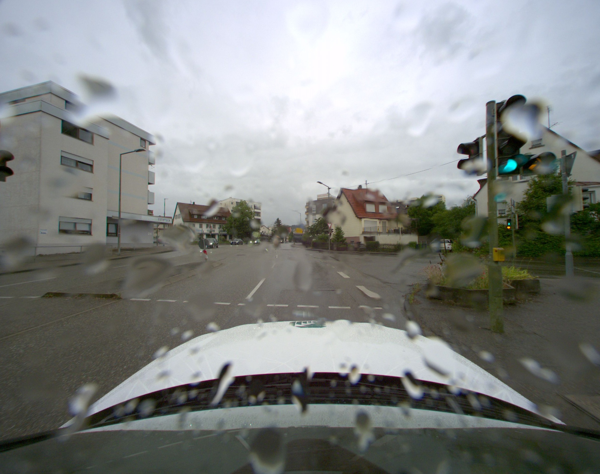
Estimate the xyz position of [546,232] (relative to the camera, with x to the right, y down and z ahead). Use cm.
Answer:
(1724, -23, 1598)

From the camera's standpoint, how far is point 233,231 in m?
69.2

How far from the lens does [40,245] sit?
18.4 metres

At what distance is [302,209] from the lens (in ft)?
198

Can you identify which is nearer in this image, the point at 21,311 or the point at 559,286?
the point at 21,311

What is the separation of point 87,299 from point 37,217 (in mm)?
21227

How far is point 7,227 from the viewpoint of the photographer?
19.2 meters

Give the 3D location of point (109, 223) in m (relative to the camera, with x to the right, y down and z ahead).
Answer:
(-21.91, -1.39, 25.20)

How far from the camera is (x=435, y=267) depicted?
592 centimetres

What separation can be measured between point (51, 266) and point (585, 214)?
32297 mm

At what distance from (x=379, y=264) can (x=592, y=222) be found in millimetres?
15250

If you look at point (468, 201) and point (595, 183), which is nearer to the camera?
point (595, 183)

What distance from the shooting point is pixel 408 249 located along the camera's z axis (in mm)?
23541

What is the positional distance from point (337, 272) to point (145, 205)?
99.3ft

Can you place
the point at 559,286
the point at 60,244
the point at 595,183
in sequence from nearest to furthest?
the point at 559,286, the point at 595,183, the point at 60,244

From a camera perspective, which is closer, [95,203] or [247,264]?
[247,264]

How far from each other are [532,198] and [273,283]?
69.8 ft

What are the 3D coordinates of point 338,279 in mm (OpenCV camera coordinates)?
(1300, 1626, 8480)

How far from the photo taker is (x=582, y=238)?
15.1m

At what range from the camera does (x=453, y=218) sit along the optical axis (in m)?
26.4

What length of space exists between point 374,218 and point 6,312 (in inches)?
1242

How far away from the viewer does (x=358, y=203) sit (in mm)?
32599

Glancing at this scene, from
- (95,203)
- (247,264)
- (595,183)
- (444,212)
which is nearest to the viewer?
(247,264)
